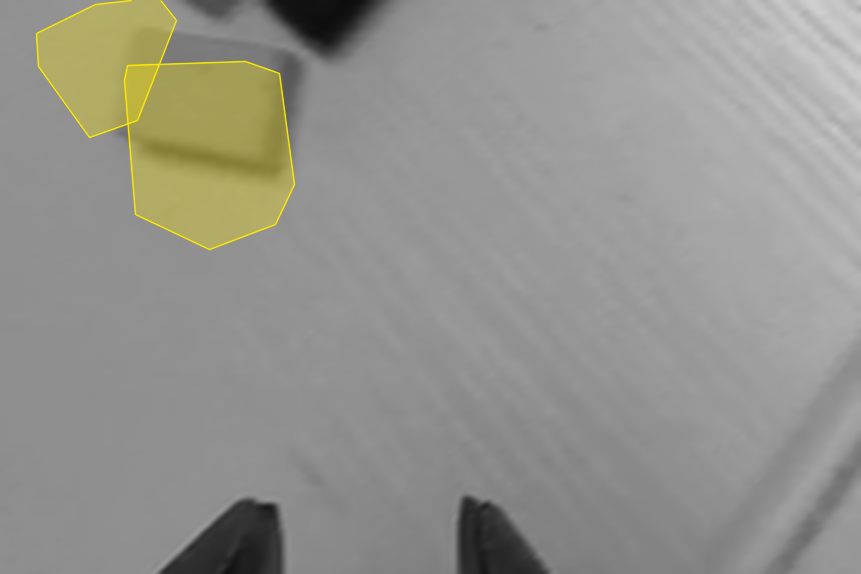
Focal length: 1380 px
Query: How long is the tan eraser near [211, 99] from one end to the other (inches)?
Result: 1.4
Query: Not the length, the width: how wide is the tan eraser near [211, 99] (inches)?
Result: 1.0
